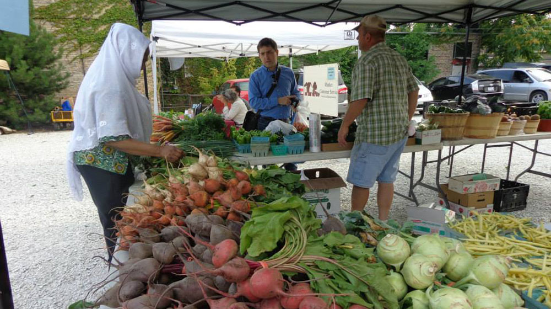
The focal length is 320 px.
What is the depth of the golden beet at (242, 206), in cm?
154.0
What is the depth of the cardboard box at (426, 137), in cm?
374.0
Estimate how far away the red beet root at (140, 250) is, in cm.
129.6
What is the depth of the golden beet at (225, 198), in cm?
159.9
